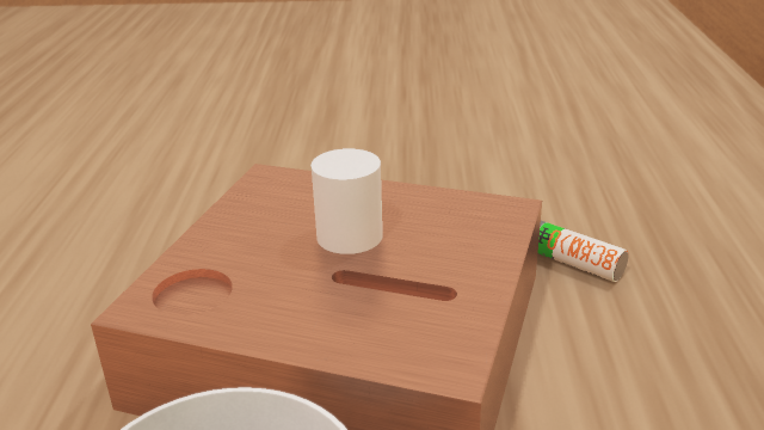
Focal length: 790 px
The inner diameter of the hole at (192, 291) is 0.027 metres.
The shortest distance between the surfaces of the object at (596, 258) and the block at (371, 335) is 0.012 metres.
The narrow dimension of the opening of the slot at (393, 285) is 0.008 metres.
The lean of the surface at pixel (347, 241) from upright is 0 deg.
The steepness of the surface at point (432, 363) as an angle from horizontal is 0 deg.
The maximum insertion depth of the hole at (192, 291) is 0.004 metres.
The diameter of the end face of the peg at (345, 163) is 0.025 metres.
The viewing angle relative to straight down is 60 deg.
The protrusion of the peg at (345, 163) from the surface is 0.030 metres.
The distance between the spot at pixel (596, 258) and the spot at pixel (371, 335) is 0.124 metres.
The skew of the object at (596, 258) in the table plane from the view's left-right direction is 39 deg.
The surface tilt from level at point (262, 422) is 90 deg.
